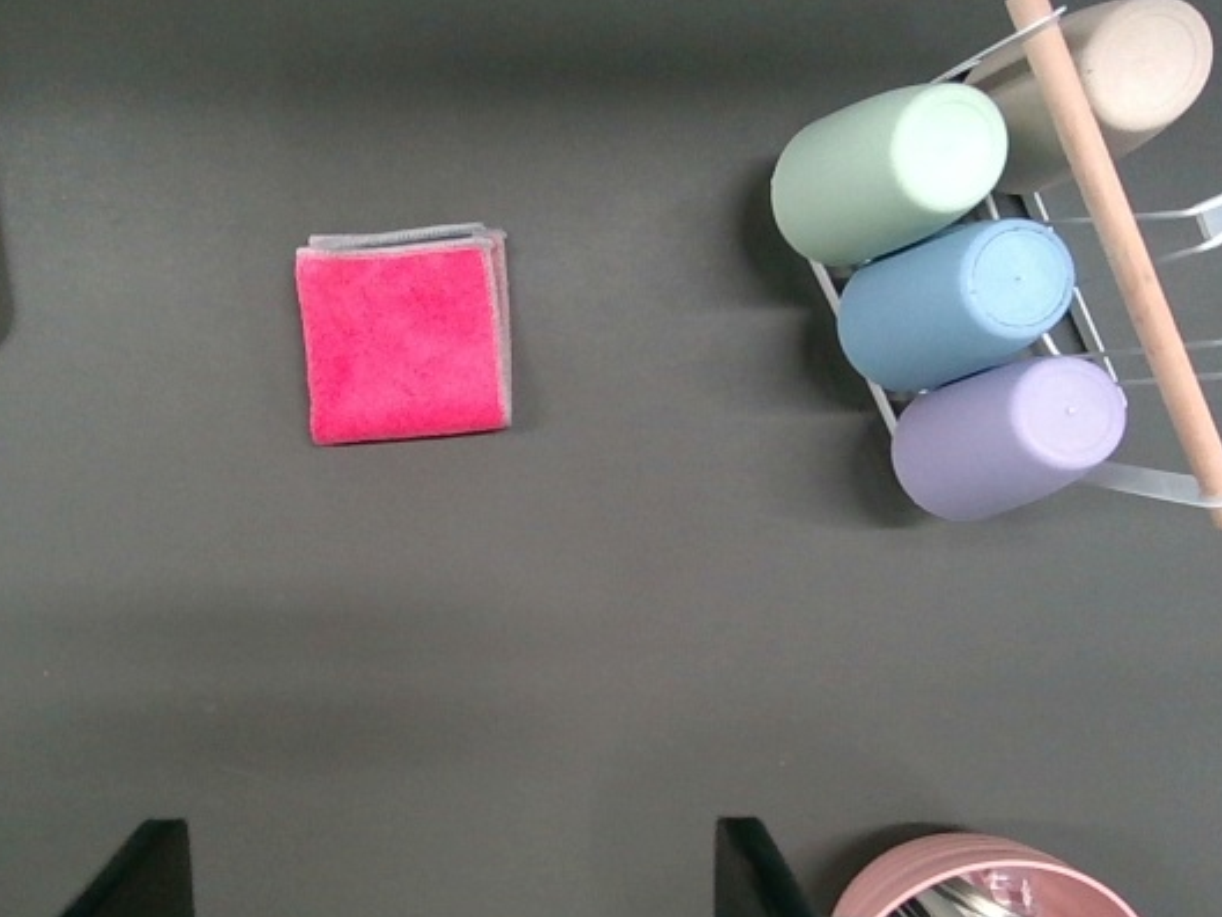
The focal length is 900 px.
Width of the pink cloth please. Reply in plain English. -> I'd estimate 12 cm.
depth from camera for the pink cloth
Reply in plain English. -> That's 53 cm.
